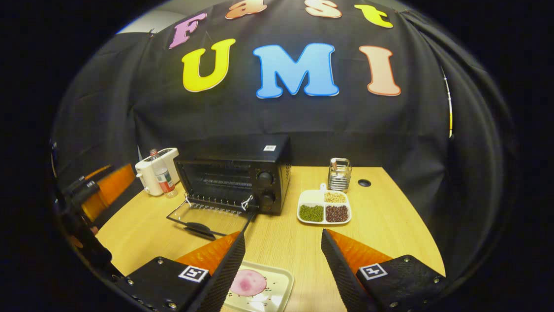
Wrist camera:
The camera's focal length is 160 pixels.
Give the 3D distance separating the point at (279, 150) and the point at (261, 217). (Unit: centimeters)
About 22.6 centimeters apart.
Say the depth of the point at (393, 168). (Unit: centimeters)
Roughly 62.6 centimeters.
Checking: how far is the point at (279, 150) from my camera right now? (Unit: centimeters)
Around 42.5 centimeters.
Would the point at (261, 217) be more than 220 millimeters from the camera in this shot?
yes
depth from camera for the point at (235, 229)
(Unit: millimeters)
About 375 millimeters.
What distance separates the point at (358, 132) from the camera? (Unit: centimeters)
Depth: 60.1 centimeters.
